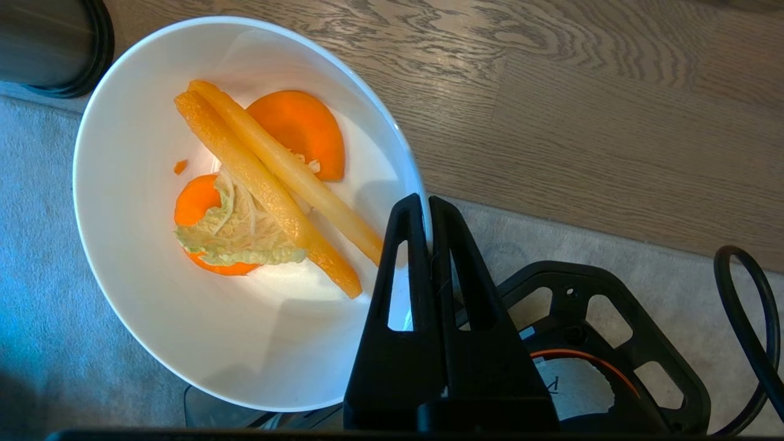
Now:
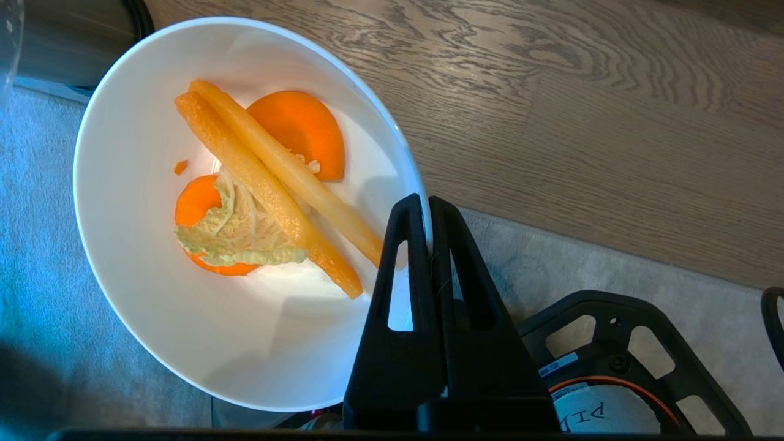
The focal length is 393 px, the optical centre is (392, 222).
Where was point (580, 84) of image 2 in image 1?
[547, 64]
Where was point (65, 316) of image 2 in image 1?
[35, 326]
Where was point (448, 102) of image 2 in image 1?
[416, 88]
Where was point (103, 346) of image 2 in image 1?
[77, 355]
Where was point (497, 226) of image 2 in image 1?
[472, 212]
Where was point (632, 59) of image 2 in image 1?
[597, 38]
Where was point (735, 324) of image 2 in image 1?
[711, 298]
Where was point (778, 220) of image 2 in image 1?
[747, 192]
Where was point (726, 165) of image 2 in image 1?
[694, 140]
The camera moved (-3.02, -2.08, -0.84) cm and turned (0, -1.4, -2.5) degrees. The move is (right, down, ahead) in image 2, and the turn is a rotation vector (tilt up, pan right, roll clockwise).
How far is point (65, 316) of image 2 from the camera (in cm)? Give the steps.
Match in image 1: (35, 326)
Lens distortion: small
Corrected for the turn = (35, 326) rotated by (0, 1.4, 2.5) degrees = (48, 309)
Shift in x = 48 − 65 = -17 px
Pixels from centre = 48 − 392 = -344 px
Depth = (focal length × move right − pixels from centre × move ahead) ÷ shift = (393 × (-3.02) − (-344) × (-0.84)) ÷ (-17) = (-1186.86 − 288.96) ÷ (-17) = -1475.82 ÷ (-17) = 86.8 cm
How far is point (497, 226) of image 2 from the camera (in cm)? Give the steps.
Match in image 1: (472, 212)
Lens distortion: small
Corrected for the turn = (472, 212) rotated by (0, 1.4, 2.5) degrees = (482, 216)
Shift in x = 482 − 497 = -15 px
Pixels from centre = 482 − 392 = 90 px
Depth = (focal length × move right − pixels from centre × move ahead) ÷ shift = (393 × (-3.02) − 90 × (-0.84)) ÷ (-15) = (-1186.86 − (-75.6)) ÷ (-15) = -1111.26 ÷ (-15) = 74.1 cm
